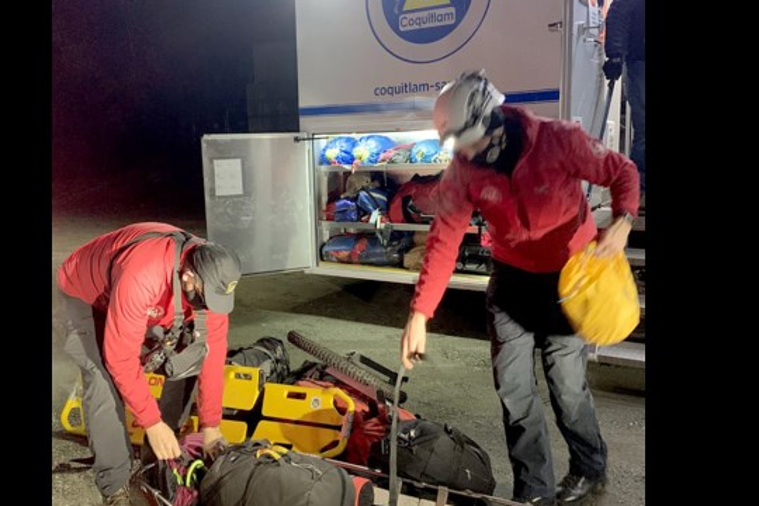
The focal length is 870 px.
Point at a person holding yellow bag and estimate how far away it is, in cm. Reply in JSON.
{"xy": [527, 273], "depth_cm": 356.1}
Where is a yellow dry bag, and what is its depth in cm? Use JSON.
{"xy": [599, 297], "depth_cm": 320.1}
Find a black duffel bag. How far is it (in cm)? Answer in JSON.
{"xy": [279, 494], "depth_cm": 309.2}
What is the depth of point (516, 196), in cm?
336.6
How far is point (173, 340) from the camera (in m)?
3.59
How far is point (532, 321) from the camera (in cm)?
357.1
